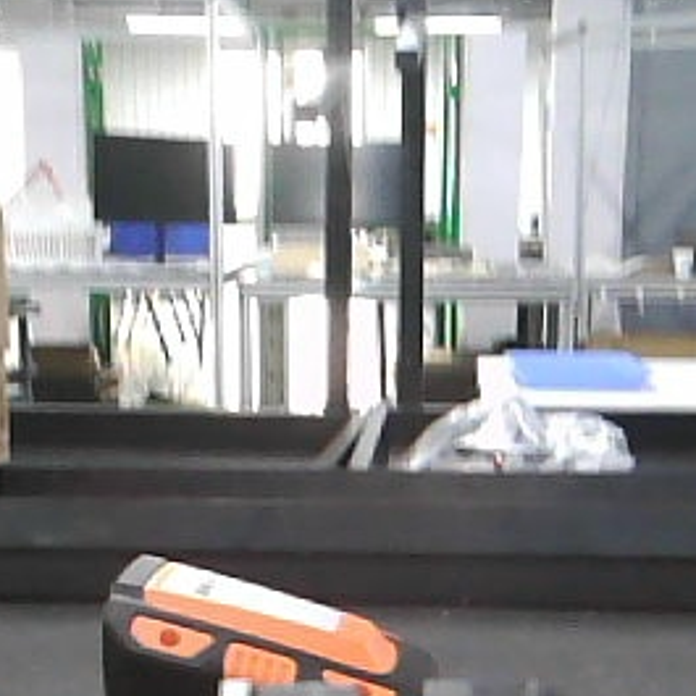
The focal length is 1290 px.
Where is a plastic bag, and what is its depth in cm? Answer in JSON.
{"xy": [508, 434], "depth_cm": 173.9}
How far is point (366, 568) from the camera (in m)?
0.969
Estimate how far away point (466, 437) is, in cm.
178.0
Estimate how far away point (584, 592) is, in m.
0.964
